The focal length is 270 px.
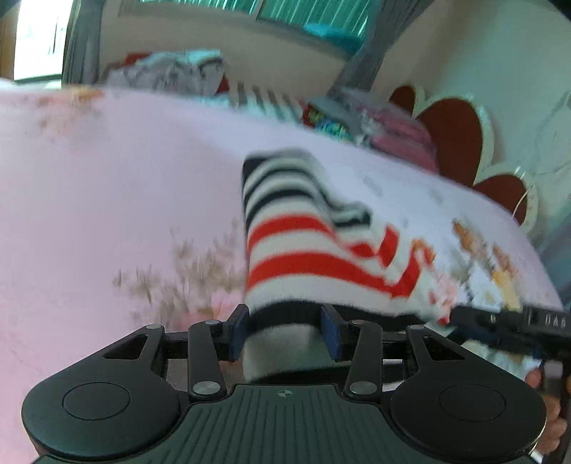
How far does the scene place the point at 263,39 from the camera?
4.360ft

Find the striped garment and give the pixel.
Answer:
[307,246]

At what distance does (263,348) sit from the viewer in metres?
0.135

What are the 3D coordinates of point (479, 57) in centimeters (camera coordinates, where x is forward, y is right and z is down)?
(101.7, 119.3, -118.2)

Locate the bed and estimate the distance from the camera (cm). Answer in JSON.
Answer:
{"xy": [106, 186], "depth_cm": 22.0}

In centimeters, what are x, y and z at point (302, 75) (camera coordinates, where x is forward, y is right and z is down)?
(157.1, 9.8, -117.5)

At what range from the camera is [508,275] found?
47.2 centimetres

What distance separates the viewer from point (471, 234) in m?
0.512

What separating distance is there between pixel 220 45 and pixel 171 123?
1.467 meters

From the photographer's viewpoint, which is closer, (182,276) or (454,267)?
(182,276)

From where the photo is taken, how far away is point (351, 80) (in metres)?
1.616

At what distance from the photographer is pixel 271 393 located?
0.061 m

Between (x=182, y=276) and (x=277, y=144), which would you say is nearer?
(x=182, y=276)

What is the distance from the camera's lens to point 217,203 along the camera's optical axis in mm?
269

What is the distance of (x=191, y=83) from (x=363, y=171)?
1.024 metres

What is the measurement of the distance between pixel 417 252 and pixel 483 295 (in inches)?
6.80

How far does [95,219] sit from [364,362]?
0.236 meters

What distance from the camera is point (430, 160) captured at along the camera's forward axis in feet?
3.611

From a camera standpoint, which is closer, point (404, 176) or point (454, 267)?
point (454, 267)
